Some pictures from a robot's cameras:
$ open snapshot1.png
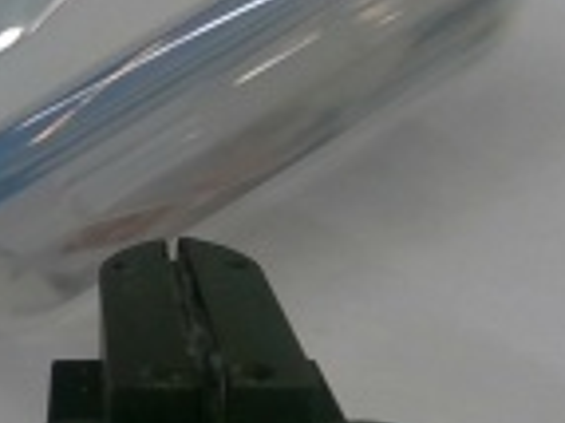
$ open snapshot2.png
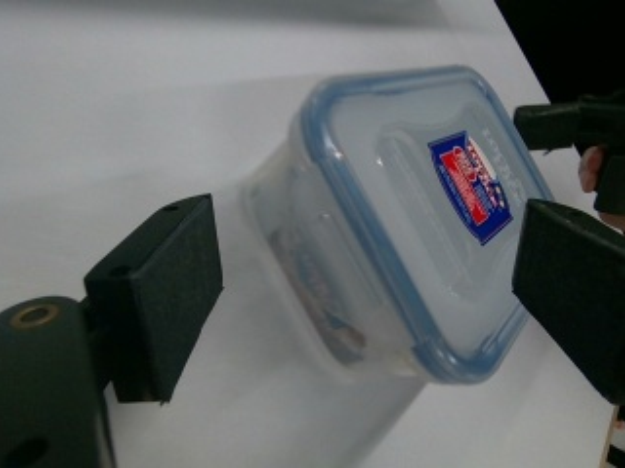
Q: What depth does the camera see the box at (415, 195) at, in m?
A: 0.121 meters.
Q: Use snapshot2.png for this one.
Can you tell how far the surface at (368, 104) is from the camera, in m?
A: 0.124 meters.
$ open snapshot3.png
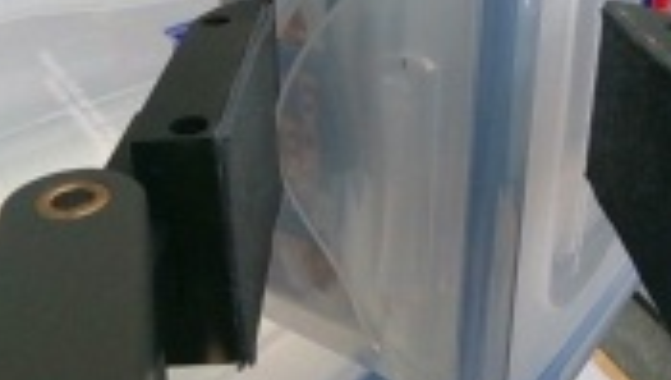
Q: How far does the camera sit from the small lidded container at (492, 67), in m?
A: 0.103 meters.
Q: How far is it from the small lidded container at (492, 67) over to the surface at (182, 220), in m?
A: 0.043 meters.
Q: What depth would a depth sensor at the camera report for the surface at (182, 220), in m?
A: 0.086 meters.
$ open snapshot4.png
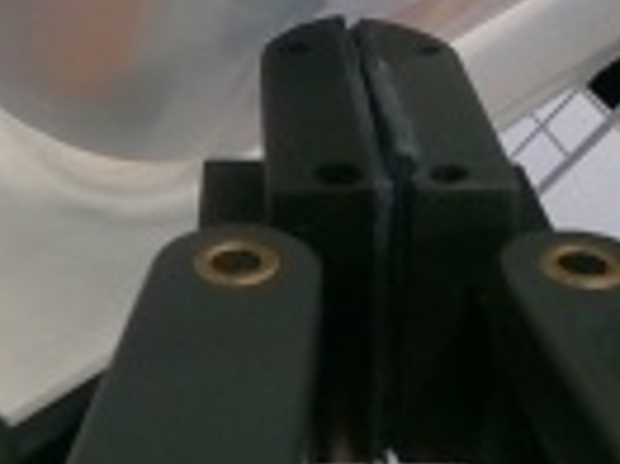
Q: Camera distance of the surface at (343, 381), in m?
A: 0.090 meters.
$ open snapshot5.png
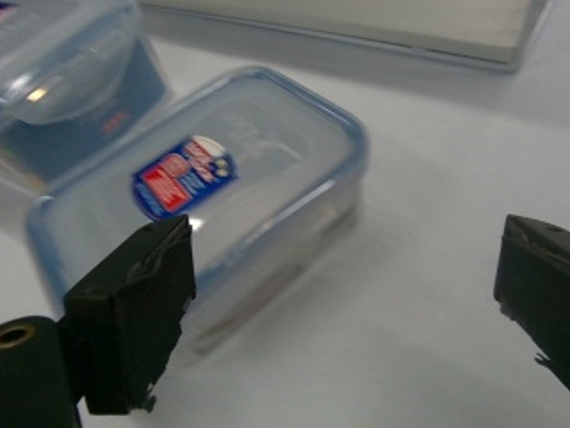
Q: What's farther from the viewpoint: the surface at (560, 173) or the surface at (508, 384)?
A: The surface at (560, 173).
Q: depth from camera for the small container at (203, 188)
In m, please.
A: 0.146 meters.
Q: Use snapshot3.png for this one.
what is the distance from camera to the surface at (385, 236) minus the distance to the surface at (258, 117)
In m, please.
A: 0.029 meters.
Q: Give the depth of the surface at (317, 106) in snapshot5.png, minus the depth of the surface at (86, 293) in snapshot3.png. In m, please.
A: 0.093 meters.
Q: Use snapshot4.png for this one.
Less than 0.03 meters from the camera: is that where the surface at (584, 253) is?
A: No.
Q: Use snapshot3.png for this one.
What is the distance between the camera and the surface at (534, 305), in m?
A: 0.145 meters.
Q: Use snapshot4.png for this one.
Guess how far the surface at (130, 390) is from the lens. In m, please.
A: 0.065 meters.
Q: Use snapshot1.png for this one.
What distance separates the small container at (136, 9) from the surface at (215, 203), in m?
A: 0.046 meters.
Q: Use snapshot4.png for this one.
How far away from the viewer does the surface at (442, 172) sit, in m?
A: 0.088 meters.
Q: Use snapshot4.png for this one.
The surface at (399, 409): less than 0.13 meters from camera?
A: Yes.
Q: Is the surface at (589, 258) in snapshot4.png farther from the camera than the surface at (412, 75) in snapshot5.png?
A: No.
